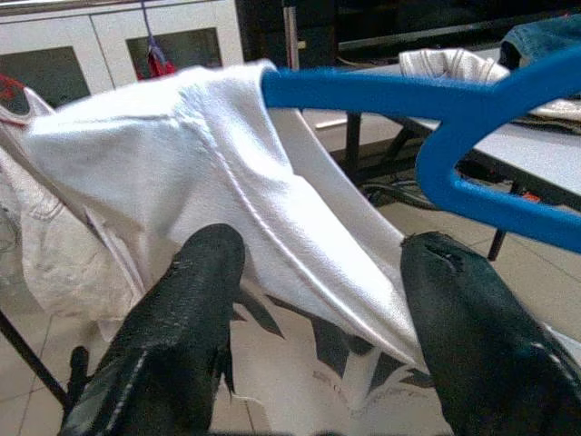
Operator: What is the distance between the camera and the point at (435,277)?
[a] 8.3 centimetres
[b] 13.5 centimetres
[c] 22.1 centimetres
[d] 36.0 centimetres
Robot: a
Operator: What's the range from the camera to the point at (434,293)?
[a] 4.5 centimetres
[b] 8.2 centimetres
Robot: b
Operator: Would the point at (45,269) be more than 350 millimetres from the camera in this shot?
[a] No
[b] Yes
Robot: b
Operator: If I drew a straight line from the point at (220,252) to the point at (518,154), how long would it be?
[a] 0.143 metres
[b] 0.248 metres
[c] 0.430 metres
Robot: c
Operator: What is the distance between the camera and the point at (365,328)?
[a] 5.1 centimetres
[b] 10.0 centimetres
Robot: b
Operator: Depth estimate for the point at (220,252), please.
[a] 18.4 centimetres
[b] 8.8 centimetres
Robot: b
